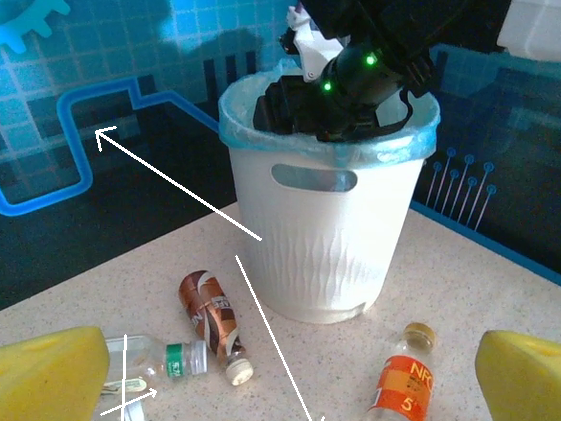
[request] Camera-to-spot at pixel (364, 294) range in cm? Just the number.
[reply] 55.1
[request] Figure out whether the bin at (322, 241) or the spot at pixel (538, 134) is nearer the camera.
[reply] bin at (322, 241)
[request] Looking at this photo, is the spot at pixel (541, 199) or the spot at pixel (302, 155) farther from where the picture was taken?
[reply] spot at pixel (541, 199)
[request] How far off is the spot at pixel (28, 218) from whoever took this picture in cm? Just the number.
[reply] 54.0
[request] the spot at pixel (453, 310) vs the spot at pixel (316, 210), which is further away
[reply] spot at pixel (453, 310)
